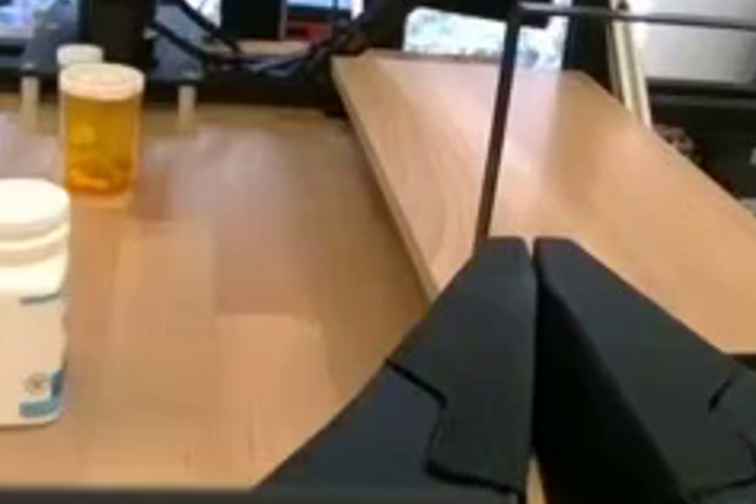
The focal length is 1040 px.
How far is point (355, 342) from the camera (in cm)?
47.3
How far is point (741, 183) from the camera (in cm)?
88.6
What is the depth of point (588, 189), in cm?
56.9
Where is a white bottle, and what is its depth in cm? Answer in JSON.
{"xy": [14, 215], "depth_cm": 36.9}
